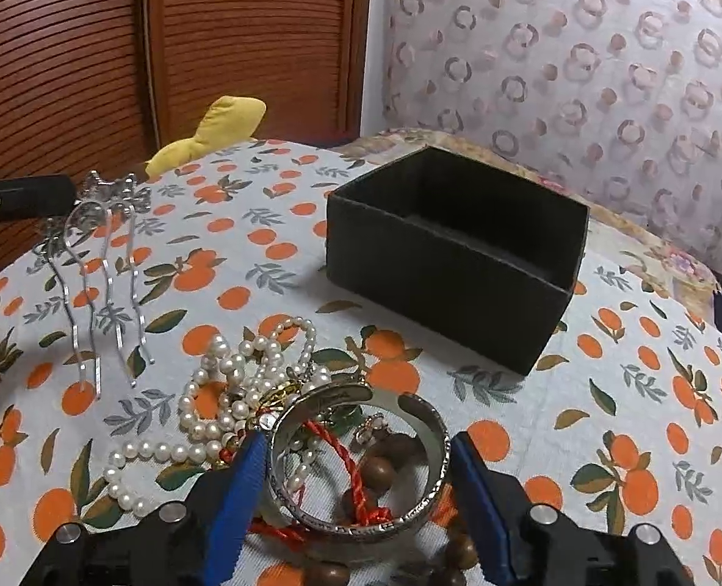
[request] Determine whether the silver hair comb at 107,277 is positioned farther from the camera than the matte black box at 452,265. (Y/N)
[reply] Y
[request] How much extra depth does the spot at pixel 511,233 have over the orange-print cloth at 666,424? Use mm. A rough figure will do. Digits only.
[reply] 106
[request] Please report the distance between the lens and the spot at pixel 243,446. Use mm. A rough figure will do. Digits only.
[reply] 101
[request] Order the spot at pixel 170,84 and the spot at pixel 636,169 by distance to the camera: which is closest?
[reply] spot at pixel 170,84
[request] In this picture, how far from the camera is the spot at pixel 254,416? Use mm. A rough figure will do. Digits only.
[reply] 137
